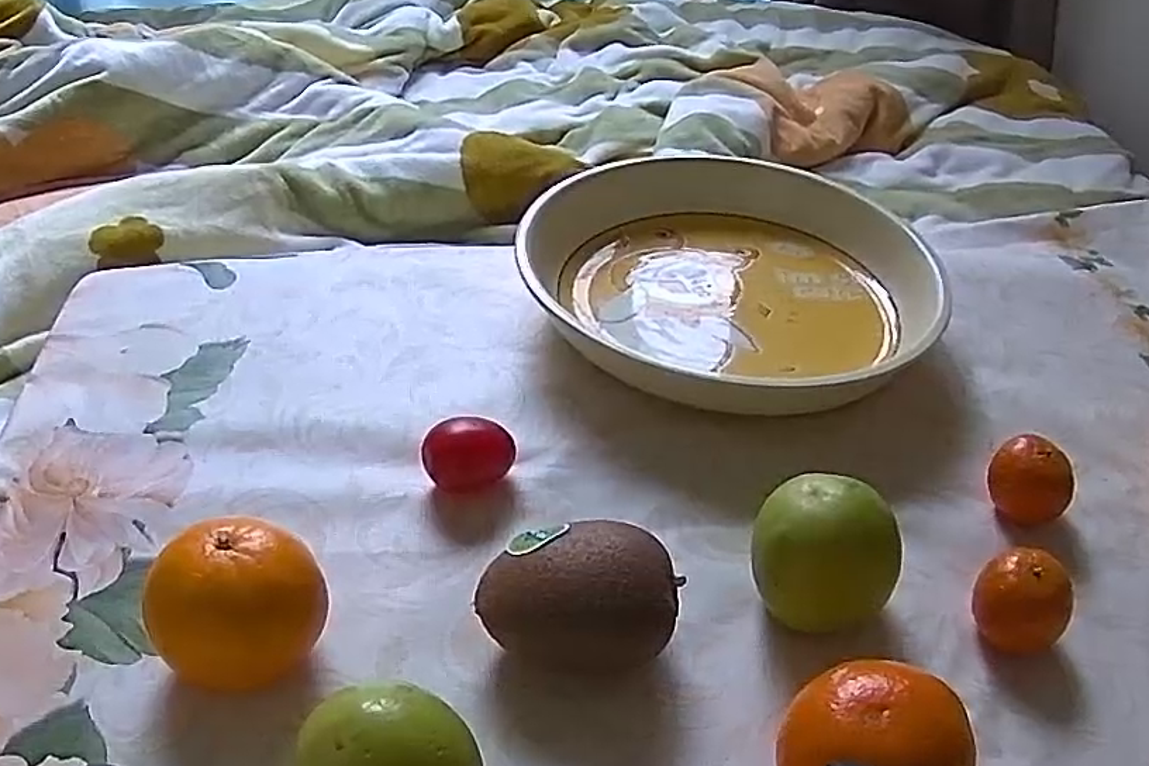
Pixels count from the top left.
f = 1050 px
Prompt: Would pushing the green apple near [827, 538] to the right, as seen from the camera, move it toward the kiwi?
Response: no

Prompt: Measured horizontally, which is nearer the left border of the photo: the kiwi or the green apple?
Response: the kiwi

